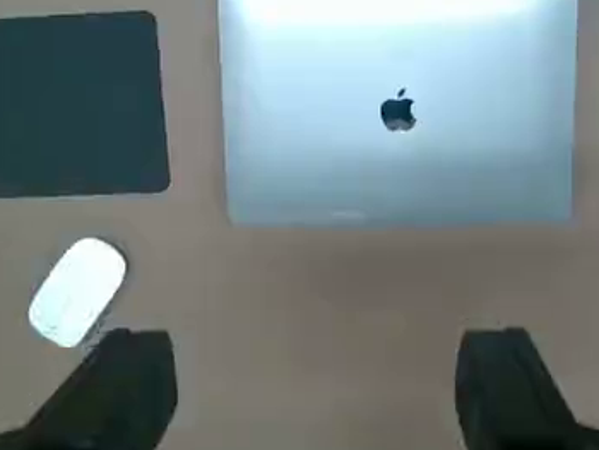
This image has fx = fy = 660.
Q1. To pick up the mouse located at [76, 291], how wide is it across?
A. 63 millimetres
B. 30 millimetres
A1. A. 63 millimetres

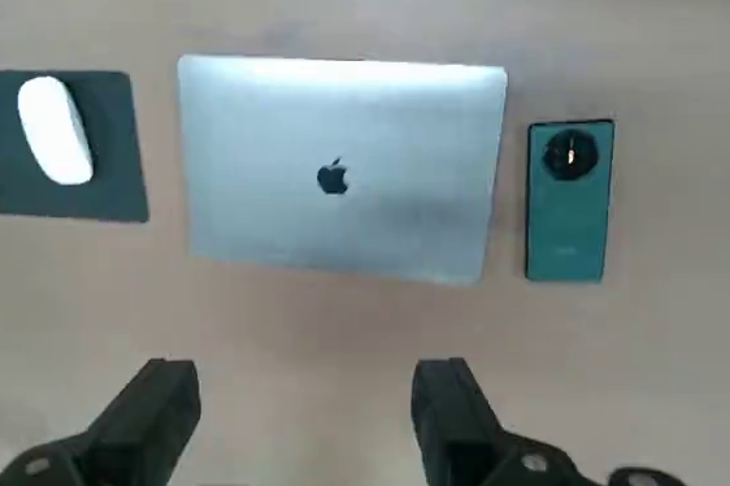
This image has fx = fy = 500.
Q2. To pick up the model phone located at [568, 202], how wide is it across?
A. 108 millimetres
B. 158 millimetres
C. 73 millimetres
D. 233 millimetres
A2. C. 73 millimetres

